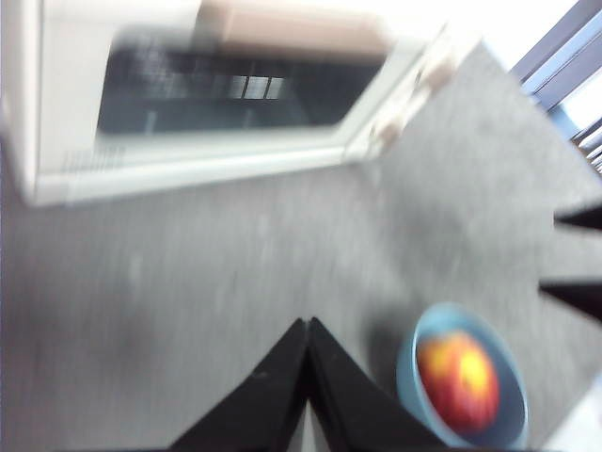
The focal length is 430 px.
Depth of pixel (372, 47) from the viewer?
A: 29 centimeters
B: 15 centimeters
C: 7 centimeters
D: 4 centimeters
A

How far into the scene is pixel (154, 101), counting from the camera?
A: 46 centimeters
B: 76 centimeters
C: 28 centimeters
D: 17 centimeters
C

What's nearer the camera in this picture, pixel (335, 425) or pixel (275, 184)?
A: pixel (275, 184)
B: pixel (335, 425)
B

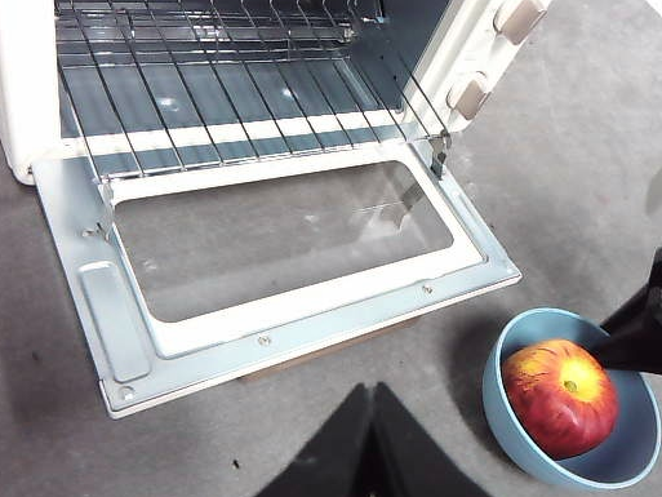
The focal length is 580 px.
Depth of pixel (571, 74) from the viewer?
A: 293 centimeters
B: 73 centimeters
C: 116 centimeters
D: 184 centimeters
B

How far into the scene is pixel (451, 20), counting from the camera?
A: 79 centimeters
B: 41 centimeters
B

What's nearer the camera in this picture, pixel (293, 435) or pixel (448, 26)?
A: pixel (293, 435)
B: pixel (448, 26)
A

